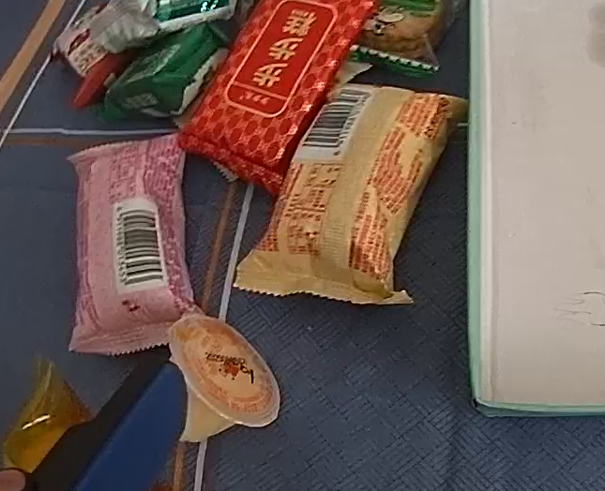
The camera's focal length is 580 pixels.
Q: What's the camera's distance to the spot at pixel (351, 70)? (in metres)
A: 0.254 m
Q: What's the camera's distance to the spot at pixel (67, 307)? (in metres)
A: 0.262 m
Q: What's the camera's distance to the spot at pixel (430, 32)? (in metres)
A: 0.239 m
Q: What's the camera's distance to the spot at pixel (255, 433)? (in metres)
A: 0.207 m
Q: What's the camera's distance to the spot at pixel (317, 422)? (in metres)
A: 0.201 m
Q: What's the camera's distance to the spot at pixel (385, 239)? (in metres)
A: 0.197 m
